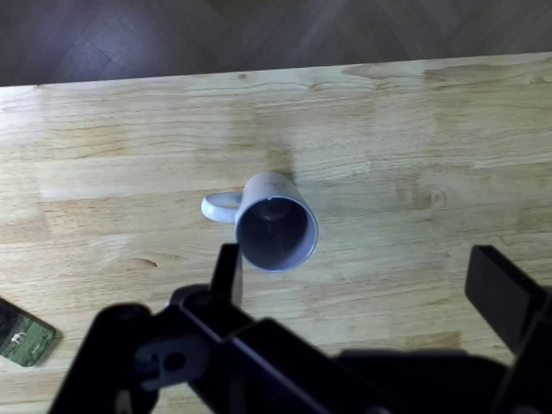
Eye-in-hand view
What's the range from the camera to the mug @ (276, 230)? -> Approximately 52.4 cm.
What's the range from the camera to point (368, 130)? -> Approximately 52.6 cm.
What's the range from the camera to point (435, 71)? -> Approximately 51.0 cm.
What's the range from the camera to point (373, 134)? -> Approximately 52.8 cm.
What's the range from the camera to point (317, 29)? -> Approximately 129.8 cm.
